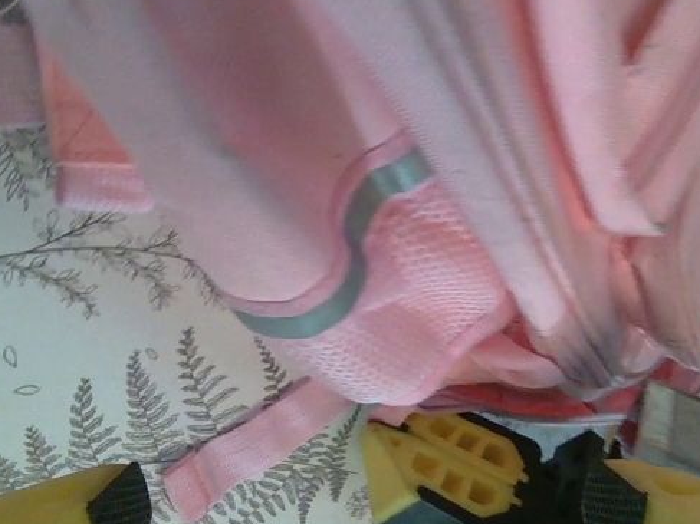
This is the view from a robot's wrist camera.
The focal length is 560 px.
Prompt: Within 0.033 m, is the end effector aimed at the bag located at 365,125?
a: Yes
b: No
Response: b

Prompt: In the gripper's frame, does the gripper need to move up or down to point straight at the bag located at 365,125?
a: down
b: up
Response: b

